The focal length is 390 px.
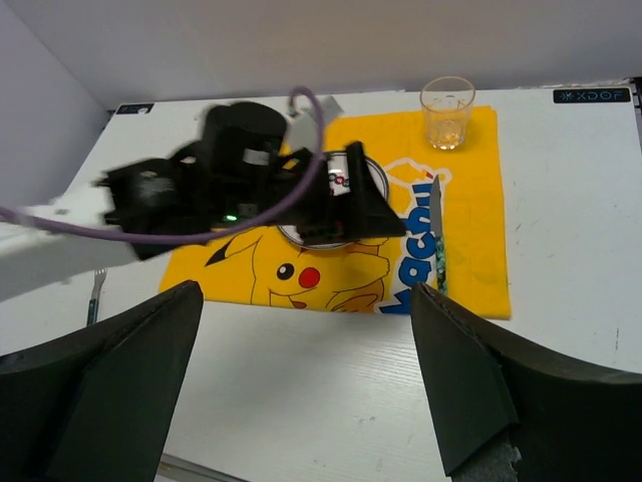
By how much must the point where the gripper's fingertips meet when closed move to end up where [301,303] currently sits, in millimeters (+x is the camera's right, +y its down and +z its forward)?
(-24, 69, 445)

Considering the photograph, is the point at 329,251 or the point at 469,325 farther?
the point at 329,251

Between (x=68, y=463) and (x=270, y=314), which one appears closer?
(x=68, y=463)

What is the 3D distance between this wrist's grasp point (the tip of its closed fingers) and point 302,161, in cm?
24.6

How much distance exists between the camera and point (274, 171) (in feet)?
1.16

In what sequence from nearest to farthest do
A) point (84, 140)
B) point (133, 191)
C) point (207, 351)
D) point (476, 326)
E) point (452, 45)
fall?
point (476, 326), point (133, 191), point (207, 351), point (452, 45), point (84, 140)

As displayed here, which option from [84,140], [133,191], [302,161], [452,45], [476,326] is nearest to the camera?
[476,326]

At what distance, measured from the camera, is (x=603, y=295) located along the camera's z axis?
49.3 centimetres

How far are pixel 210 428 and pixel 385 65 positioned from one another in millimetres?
687

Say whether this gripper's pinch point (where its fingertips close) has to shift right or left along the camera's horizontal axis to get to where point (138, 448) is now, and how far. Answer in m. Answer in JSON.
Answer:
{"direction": "left", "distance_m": 0.041}

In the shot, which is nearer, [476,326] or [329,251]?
[476,326]

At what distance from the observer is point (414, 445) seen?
46.7cm

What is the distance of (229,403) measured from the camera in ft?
1.81

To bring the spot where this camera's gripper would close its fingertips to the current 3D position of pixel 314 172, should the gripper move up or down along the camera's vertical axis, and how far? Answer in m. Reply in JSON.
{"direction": "up", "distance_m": 0.087}

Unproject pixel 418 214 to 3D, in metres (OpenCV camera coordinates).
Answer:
(0.153, -0.051, 0.616)

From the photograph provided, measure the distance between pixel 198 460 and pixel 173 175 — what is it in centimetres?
39.4

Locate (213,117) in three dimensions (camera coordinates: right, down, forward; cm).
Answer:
(-9.0, -10.7, 32.5)

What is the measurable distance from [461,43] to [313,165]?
1.570ft

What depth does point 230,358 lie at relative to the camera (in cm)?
58.3

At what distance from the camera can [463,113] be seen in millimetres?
601

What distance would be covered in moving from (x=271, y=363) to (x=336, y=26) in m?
0.58

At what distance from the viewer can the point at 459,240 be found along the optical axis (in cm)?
57.7

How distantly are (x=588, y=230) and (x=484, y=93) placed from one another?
1.028ft

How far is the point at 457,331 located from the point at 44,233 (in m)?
0.33

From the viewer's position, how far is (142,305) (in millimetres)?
112

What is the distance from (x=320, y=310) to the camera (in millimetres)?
582

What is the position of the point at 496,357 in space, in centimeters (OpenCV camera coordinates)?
(3.6, 2.3, 8.0)
